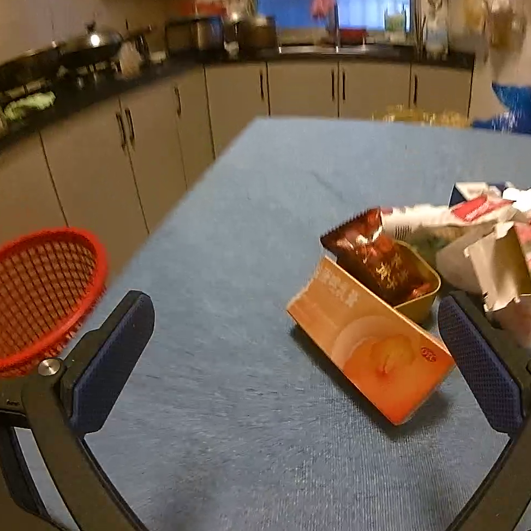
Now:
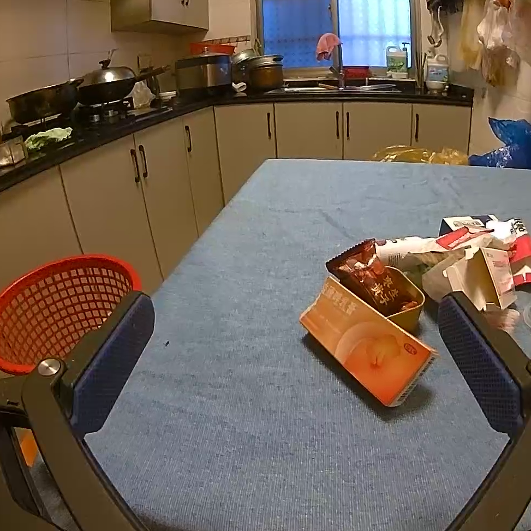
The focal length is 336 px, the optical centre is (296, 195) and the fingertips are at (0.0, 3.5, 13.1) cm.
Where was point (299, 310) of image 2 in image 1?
[286, 295]
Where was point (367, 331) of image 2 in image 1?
[371, 328]
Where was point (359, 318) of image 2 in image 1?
[362, 311]
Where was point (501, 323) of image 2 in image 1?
[530, 315]
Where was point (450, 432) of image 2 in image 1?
[470, 451]
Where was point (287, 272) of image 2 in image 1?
[273, 246]
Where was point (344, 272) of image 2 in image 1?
[342, 248]
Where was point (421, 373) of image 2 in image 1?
[440, 385]
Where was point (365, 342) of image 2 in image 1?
[369, 341]
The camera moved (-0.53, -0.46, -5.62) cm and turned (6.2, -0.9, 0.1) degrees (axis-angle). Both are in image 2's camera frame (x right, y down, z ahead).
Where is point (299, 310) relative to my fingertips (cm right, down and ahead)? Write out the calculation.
In image 1: (286, 295)
Lens distortion: too large to triangulate
Estimated depth ≈ 29.3 cm
Right of the camera ≈ 0.3 cm
Down from the camera ≈ 10.5 cm
Offset = (right, down, depth) − fingertips = (0.3, 10.5, 29.3) − (0.0, 3.5, 13.1) = (0.3, 7.0, 16.2) cm
Between the fingers? no
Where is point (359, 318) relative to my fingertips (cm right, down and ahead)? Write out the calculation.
In image 1: (362, 311)
Lens distortion: too large to triangulate
Estimated depth ≈ 21.8 cm
Right of the camera ≈ 4.4 cm
Down from the camera ≈ 8.6 cm
Offset = (right, down, depth) − fingertips = (4.4, 8.6, 21.8) − (0.0, 3.5, 13.1) = (4.4, 5.1, 8.7) cm
Between the fingers? no
